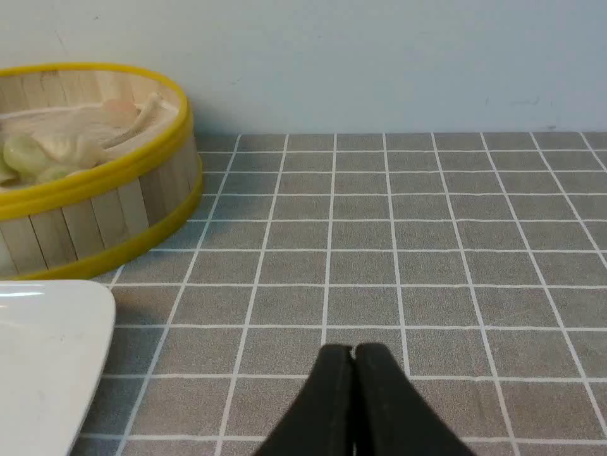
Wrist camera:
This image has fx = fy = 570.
1. Camera-to-plate seen at x=13, y=354 range? Use inches.
12.9 inches.
2. Could you figure out which of the point at x=394, y=108 and the point at x=573, y=221 is farther away?
I think the point at x=394, y=108.
3. When you look at this photo, can you tell me which of the two, the point at x=582, y=132 or the point at x=202, y=205, is positioned farther away from the camera that took it?
The point at x=582, y=132 is the farther one.
4. What's the depth of the point at x=205, y=120 in this frame? Use inches.
Looks like 23.0 inches.
